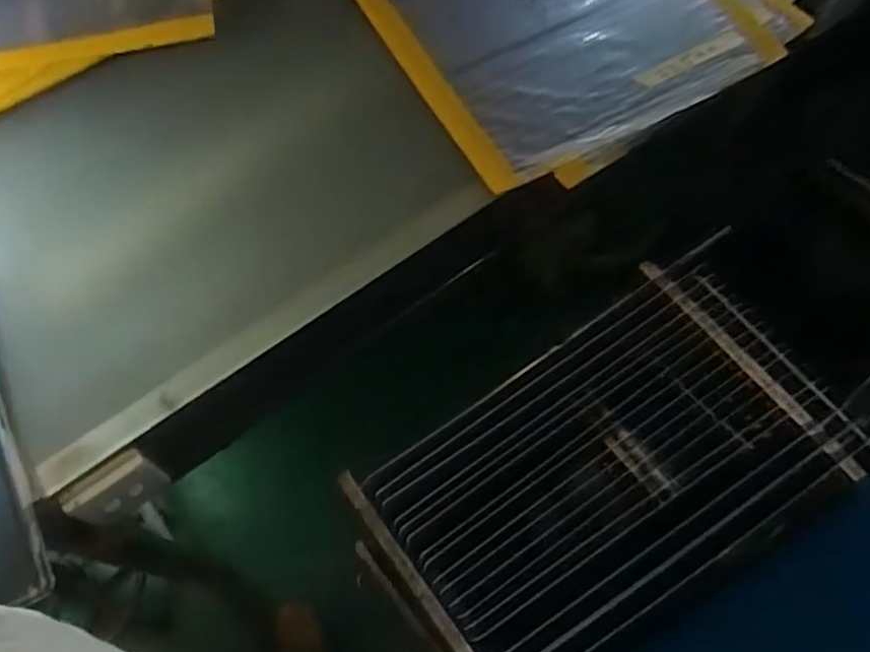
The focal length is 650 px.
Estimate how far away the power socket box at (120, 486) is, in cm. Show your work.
Edge pixels: (73, 517), (156, 464)
Real size ≈ 10.0 cm
Apparent size = √((156 - 73)² + (517 - 464)²) = 98 px
Depth = focal length × real size / apparent size = 650 × 10.0 / 98 = 66.3 cm
